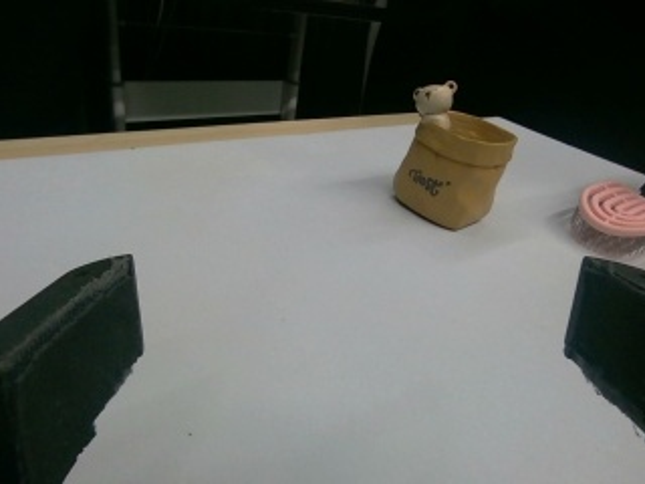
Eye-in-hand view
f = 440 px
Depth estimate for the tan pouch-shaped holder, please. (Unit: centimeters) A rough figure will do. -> 34
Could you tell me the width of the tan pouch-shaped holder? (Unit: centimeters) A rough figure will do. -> 7
